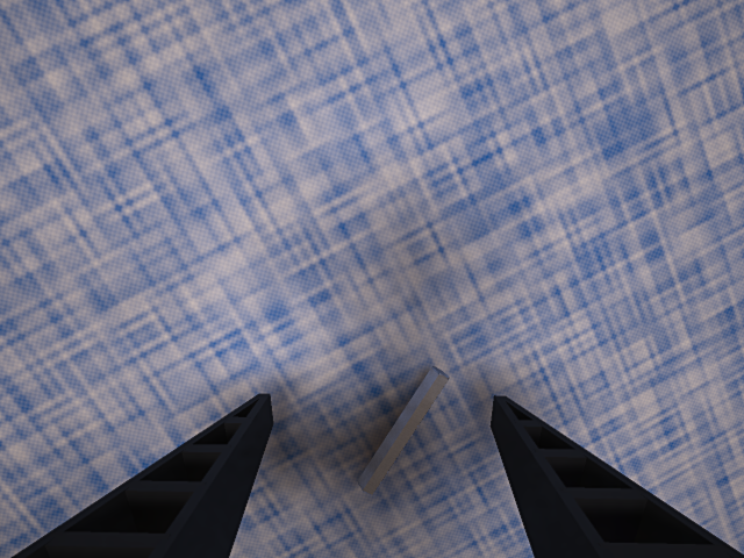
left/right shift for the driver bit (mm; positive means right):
+9
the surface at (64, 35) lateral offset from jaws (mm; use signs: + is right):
-112
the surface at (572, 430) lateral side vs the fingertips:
right
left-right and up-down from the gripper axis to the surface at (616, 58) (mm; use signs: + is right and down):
(+95, -124)
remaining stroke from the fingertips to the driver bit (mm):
18
